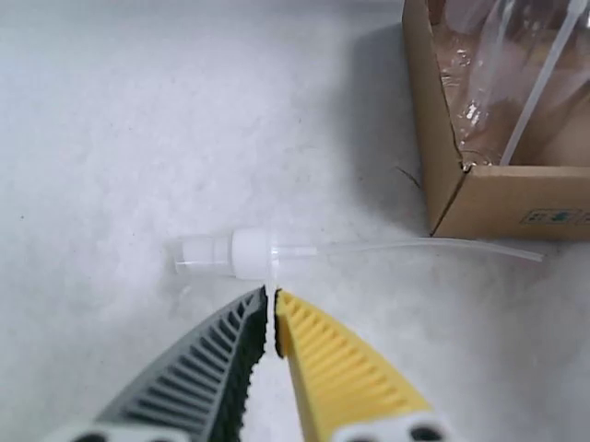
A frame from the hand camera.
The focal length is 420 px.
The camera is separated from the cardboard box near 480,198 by 16.4 centimetres.
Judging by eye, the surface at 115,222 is 20.3 centimetres from the camera.
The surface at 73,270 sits 19.1 centimetres from the camera.
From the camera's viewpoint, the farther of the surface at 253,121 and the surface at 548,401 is the surface at 253,121.
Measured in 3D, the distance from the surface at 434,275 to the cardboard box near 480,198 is 4.0 centimetres.
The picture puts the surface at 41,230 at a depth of 20.2 centimetres.
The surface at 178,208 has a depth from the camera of 20.5 centimetres.
